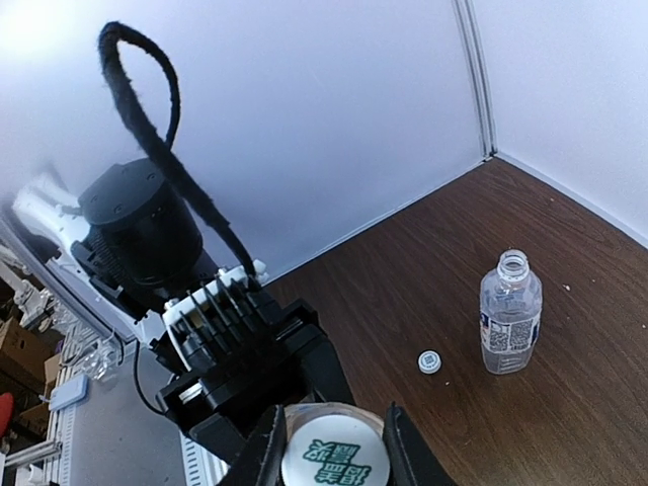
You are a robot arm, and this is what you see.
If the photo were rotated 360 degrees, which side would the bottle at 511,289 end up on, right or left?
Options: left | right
right
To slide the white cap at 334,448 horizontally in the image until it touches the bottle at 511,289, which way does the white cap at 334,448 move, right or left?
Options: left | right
right
